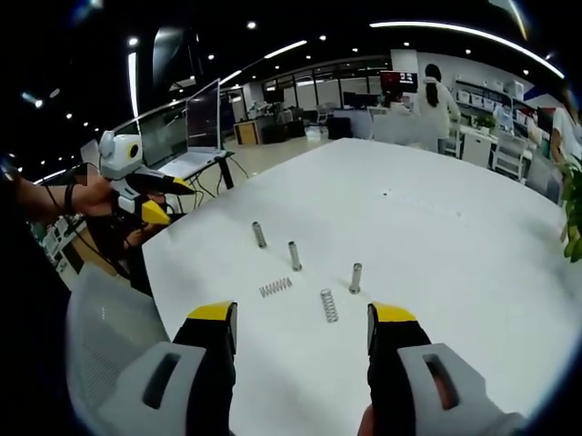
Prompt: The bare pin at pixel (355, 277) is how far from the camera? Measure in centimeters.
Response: about 25.2 centimeters

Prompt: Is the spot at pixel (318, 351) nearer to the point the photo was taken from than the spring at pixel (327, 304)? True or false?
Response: true

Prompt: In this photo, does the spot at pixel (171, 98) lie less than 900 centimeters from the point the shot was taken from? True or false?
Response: true

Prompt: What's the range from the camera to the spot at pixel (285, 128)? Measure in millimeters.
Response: about 4802 millimeters

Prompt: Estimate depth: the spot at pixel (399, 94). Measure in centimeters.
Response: about 231.7 centimeters

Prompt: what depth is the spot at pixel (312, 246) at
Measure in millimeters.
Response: about 370 millimeters

